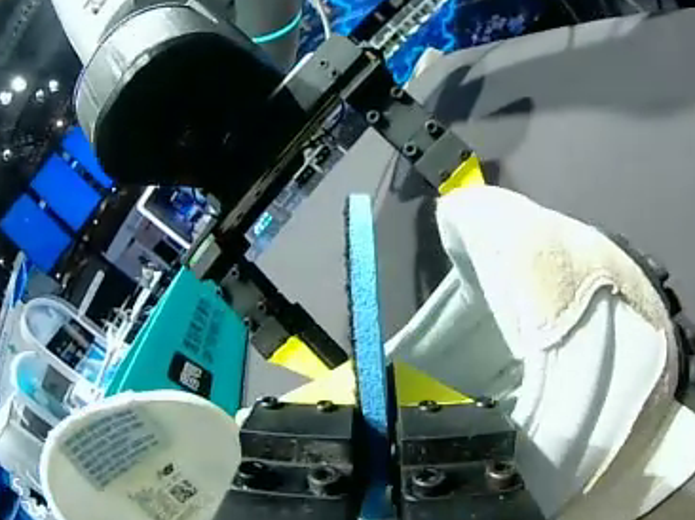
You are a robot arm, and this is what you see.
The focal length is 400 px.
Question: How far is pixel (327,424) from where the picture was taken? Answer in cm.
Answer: Somewhere near 8.4 cm.

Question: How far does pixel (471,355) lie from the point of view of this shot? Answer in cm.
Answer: About 14.7 cm from the camera.

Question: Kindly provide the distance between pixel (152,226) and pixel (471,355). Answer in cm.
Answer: Around 599.7 cm.

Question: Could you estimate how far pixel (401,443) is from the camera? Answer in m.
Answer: That's 0.076 m.

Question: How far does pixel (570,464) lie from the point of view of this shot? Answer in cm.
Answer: About 7.8 cm.

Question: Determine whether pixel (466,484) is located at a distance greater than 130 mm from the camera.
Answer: No

